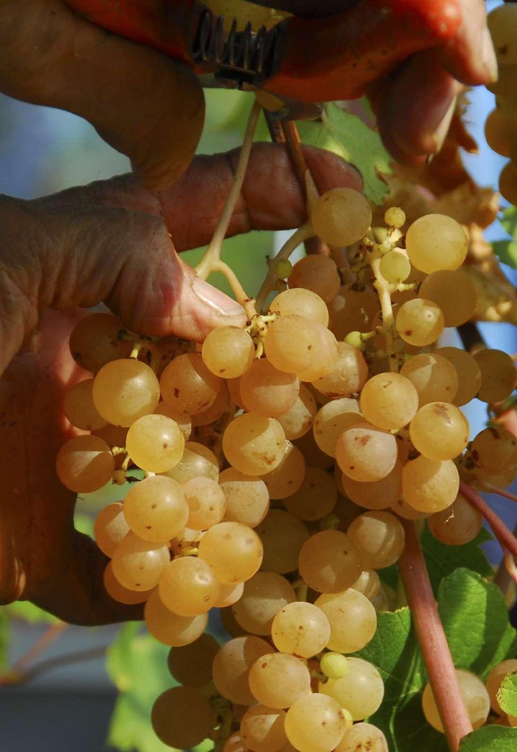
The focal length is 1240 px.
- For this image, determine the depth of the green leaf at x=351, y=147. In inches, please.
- 15in or so.
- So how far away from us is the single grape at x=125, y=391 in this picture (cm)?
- 28cm from the camera.
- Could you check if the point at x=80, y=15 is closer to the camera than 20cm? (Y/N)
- N.
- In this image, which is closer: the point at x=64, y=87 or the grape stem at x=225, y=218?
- The point at x=64, y=87 is closer.
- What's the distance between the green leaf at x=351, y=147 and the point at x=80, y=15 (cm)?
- Close to 14cm.
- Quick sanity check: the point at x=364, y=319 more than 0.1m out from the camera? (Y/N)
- Y.
